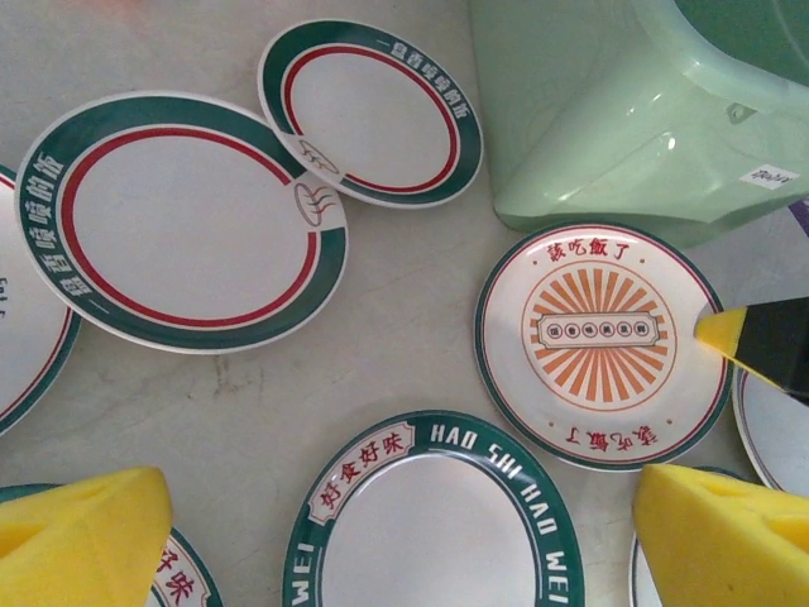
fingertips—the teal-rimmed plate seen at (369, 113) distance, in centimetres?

35.9 centimetres

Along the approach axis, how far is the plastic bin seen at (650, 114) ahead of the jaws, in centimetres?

21.8 centimetres

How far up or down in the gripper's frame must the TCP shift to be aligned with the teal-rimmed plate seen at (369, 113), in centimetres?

up: 3.7 centimetres

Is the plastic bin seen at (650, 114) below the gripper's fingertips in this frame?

no

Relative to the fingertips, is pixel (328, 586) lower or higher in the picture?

lower

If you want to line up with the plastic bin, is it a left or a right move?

right

